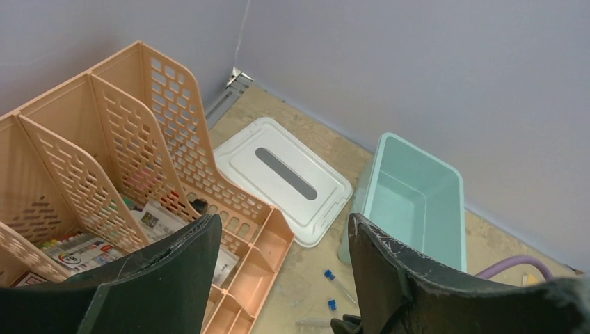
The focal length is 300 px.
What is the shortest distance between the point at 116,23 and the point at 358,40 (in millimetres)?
467

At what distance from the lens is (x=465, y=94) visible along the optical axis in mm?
644

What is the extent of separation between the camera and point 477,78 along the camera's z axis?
24.16 inches

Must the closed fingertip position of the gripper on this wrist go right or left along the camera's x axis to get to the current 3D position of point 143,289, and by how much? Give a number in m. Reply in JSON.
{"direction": "left", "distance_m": 0.031}

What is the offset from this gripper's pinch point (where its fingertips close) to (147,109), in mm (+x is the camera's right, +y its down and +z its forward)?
(-158, -91, 176)

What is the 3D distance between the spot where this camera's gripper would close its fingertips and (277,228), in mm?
433

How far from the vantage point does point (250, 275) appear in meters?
0.506

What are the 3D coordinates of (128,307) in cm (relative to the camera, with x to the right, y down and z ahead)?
(-3.8, 3.1, 6.6)

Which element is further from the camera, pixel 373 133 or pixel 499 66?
pixel 373 133

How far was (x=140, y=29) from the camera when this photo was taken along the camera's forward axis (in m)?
0.399

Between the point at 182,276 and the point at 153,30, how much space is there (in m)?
0.440

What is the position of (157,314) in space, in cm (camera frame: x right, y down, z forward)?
(-3.9, 3.9, 8.0)

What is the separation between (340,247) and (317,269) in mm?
68

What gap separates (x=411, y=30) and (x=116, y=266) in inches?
26.01

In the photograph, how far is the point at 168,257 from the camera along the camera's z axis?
0.290 feet

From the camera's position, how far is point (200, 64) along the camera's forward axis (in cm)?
61.8

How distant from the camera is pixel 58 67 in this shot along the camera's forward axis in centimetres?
31.6

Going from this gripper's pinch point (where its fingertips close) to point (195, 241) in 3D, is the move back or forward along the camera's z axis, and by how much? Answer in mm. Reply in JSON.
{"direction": "back", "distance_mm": 40}

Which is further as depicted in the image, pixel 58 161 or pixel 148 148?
pixel 148 148

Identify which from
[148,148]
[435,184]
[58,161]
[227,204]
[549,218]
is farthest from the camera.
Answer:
[549,218]

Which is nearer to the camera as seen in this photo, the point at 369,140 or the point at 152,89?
the point at 152,89

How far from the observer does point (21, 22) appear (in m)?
0.260

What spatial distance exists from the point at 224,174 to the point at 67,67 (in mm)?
325

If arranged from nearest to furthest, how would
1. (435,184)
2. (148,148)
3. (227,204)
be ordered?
(148,148) < (227,204) < (435,184)

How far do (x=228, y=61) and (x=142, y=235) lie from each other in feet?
1.717

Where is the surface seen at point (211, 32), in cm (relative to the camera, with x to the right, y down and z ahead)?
(-17.5, -27.2, 58.9)

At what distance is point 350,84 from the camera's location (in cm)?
72.7
